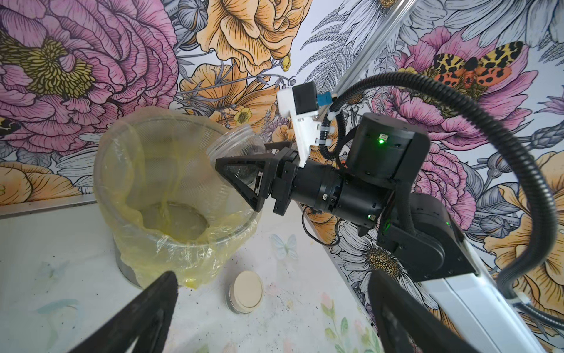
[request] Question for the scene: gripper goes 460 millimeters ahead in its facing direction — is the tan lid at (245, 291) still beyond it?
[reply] No.
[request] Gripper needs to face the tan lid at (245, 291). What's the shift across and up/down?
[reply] Left by 69 millimeters and down by 345 millimeters.
